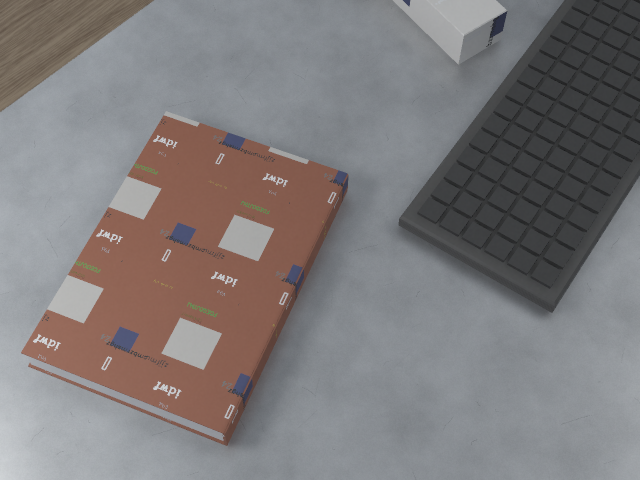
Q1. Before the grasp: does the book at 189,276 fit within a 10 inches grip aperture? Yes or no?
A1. Yes.

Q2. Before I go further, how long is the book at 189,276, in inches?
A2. I make the book at 189,276 about 8.7 inches.

